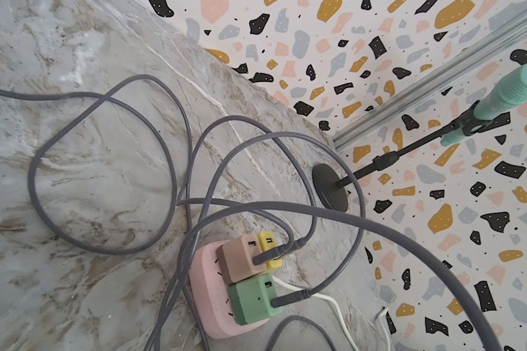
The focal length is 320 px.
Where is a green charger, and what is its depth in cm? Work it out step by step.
Location: (252, 292)
Opposite edges: (232, 305), (276, 292)
Span in pixels = √((276 - 232)² + (305 - 292)²) = 46 px
Actual span ≈ 4.8 cm
Distance from the camera = focal length × actual span / span in pixels = 320 × 4.8 / 46 = 33.4 cm
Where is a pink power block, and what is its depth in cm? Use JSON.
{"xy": [208, 287], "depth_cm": 33.5}
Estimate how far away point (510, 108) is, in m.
0.468
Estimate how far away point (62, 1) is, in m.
0.390
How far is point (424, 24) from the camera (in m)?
0.630
